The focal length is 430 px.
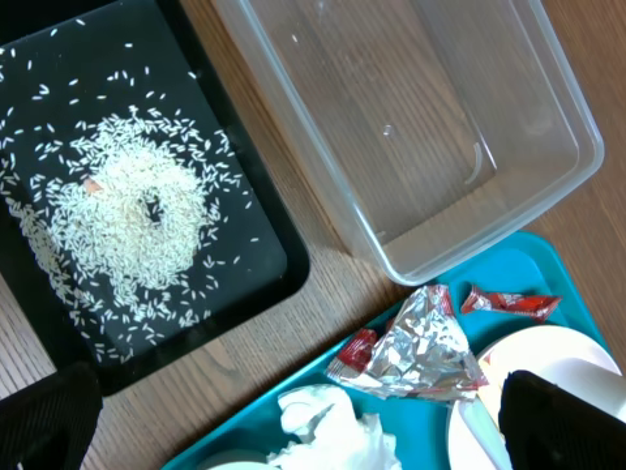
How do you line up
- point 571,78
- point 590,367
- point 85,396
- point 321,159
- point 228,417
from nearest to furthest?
point 85,396 < point 321,159 < point 571,78 < point 228,417 < point 590,367

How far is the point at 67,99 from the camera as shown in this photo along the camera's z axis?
12.19 inches

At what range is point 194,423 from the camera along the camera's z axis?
12.99 inches

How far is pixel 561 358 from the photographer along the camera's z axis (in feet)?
1.237

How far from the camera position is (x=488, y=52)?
340mm

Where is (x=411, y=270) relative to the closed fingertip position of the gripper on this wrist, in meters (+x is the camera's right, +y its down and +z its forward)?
(0.065, -0.011, 0.173)

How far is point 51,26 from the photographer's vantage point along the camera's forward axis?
0.308 m

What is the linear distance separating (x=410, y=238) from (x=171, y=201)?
0.199 m

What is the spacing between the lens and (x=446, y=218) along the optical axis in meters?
0.375

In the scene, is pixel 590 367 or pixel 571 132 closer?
pixel 571 132

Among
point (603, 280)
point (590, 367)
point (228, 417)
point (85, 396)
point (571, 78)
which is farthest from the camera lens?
point (603, 280)

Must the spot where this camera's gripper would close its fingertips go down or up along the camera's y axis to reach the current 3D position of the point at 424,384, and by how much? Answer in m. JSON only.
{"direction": "down", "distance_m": 0.081}

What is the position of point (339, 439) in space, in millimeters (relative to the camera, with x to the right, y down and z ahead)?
(20, 153, 316)

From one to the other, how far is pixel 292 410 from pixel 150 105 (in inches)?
10.09

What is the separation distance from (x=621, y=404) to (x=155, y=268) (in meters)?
0.362

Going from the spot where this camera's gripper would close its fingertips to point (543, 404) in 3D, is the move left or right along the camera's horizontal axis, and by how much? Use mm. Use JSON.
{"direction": "right", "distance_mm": 48}

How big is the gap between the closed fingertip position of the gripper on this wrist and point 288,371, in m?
0.264

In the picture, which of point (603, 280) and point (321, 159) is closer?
point (321, 159)

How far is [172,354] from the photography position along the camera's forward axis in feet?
1.034

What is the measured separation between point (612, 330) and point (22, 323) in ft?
1.708

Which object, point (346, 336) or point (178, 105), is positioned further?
point (346, 336)

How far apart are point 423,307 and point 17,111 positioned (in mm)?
341

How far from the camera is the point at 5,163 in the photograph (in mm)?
299

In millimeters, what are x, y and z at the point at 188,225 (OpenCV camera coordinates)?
(-97, -8, 327)

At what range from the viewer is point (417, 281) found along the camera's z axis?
0.265 m

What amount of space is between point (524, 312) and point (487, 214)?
0.298ft

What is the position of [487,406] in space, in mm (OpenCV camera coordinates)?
(151, 149, 370)
